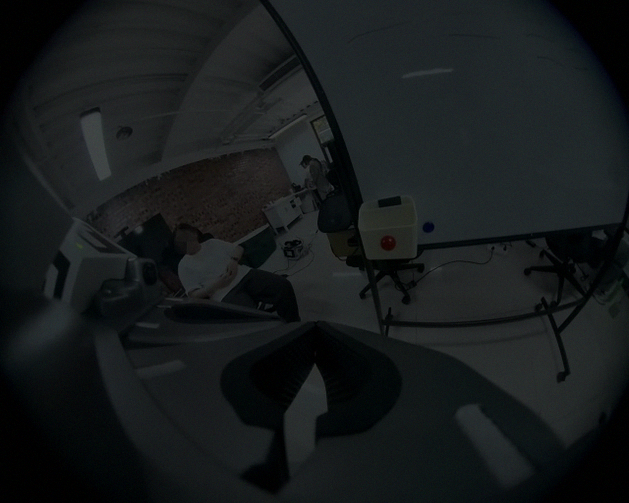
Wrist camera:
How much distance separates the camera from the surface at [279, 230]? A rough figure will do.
3.9 m
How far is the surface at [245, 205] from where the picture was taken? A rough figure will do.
3.6 m
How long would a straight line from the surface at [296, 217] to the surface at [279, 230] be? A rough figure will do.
0.6 m
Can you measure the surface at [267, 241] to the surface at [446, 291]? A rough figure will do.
3.1 m
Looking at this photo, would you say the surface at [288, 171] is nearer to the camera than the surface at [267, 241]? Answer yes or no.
no
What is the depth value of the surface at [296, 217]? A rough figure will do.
3.9 m
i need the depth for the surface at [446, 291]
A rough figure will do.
1.0 m
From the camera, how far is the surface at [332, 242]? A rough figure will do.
1.1 m
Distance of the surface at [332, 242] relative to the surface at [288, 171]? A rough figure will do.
4.0 m
